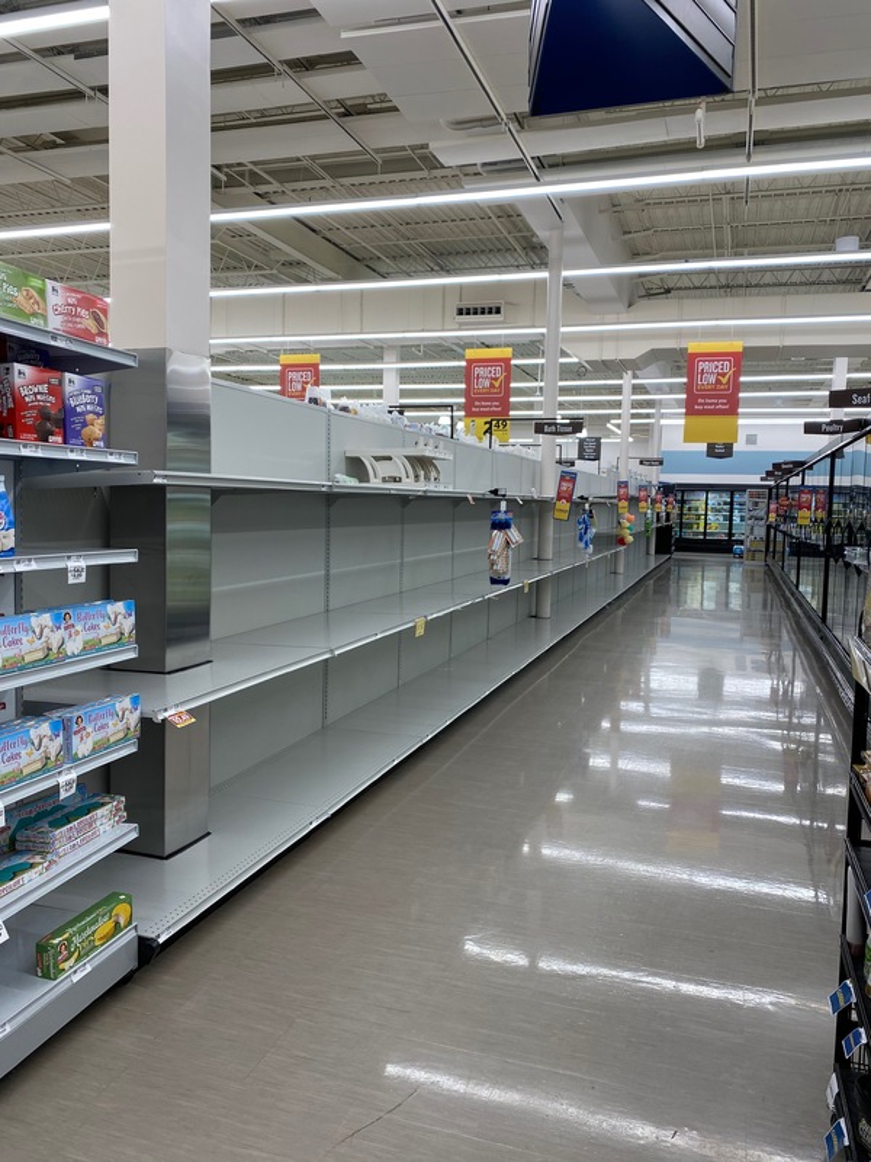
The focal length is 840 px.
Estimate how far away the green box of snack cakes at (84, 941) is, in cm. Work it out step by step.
Edge pixels: (35, 968), (132, 904)
Actual size ≈ 34.9 cm
Size in the image = √((132 - 35)² + (968 - 904)²) = 116 px
Depth = focal length · actual size / size in the image = 840 · 34.9 / 116 = 252.7 cm
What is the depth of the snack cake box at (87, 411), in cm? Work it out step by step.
Edge pixels: (84, 376), (84, 447)
Actual size ≈ 21.2 cm
Size in the image = 447 - 376 = 71 px
Depth = focal length · actual size / size in the image = 840 · 21.2 / 71 = 250.8 cm
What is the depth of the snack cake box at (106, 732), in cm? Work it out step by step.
Edge pixels: (65, 738), (141, 716)
Actual size ≈ 24.0 cm
Size in the image = √((141 - 65)² + (738 - 716)²) = 79 px
Depth = focal length · actual size / size in the image = 840 · 24.0 / 79 = 255.2 cm
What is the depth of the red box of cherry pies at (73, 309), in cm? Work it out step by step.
Edge pixels: (46, 281), (107, 346)
Actual size ≈ 27.2 cm
Size in the image = √((107 - 46)² + (346 - 281)²) = 89 px
Depth = focal length · actual size / size in the image = 840 · 27.2 / 89 = 256.7 cm
